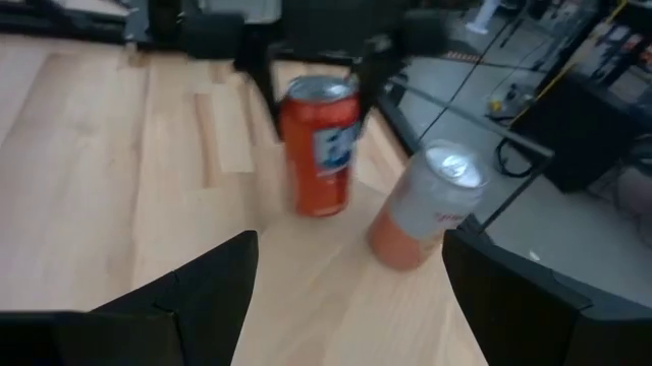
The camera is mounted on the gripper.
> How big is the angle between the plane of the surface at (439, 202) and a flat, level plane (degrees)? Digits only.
80
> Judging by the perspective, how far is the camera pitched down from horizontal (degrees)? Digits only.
44
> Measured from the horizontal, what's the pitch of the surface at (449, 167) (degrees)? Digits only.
15
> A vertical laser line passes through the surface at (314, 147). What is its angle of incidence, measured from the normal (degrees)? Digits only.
86
